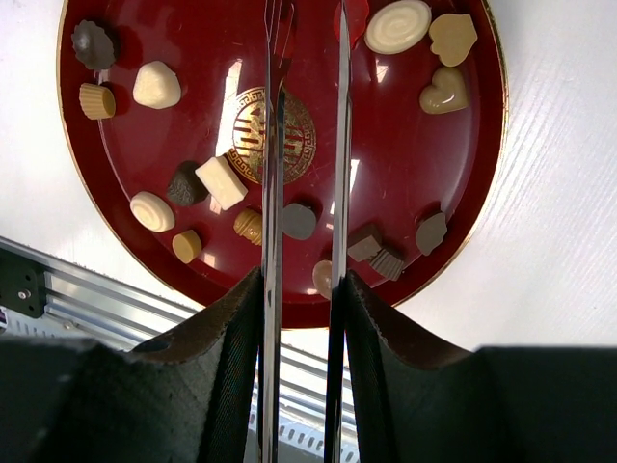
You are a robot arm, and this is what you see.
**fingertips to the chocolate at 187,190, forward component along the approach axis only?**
~122 millimetres

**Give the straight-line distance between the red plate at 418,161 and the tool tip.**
~142 millimetres

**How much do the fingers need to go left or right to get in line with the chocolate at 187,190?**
Left: 90 millimetres

